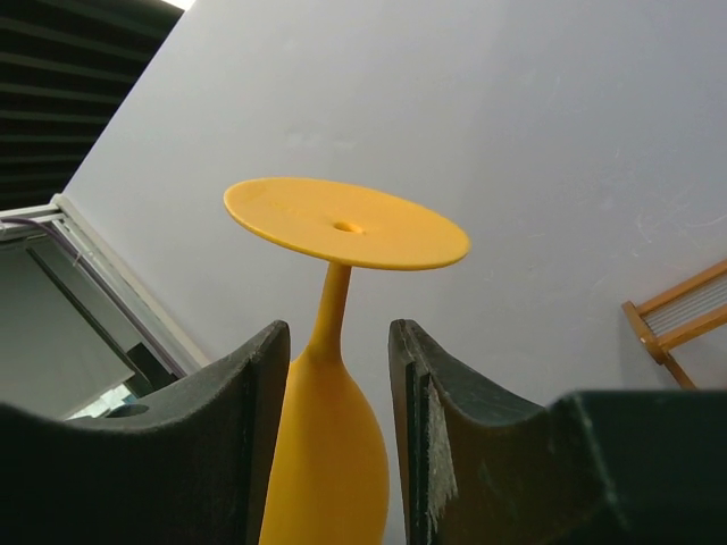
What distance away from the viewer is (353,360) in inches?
25.47

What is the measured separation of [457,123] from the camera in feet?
1.694

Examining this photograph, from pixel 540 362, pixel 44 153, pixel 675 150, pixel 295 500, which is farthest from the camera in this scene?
pixel 44 153

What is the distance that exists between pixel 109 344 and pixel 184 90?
9.941 ft

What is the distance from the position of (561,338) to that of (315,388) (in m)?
0.476

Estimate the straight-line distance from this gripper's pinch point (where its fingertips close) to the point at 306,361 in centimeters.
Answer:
1.8

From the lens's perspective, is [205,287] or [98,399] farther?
[98,399]

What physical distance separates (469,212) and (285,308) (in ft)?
0.970

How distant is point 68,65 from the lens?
217.4cm

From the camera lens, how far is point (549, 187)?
1.655 feet

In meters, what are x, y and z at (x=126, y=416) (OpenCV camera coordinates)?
(-0.036, 0.021, 0.067)

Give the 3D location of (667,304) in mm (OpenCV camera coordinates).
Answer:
(332, 31, 485)

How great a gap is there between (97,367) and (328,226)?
3.460 meters

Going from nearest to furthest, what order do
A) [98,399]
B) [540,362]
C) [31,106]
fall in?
1. [540,362]
2. [31,106]
3. [98,399]

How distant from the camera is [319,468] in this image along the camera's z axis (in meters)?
0.147

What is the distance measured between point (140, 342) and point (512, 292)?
0.624m

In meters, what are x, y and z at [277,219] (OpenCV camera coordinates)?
(-0.024, -0.015, 0.121)

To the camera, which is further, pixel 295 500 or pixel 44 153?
pixel 44 153

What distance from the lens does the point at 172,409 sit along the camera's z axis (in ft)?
0.239

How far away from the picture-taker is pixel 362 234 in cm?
12.1

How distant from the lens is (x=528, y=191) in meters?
0.512

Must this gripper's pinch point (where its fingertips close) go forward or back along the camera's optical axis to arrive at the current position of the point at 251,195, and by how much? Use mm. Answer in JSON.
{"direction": "back", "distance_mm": 18}

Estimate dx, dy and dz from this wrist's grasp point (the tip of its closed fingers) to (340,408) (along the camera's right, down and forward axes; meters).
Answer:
(0.000, 0.028, 0.003)

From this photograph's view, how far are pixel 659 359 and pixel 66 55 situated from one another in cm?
265.1

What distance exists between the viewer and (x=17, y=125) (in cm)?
228.7

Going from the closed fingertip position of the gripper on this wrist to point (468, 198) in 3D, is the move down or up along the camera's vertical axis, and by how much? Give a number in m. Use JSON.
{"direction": "up", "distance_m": 0.111}
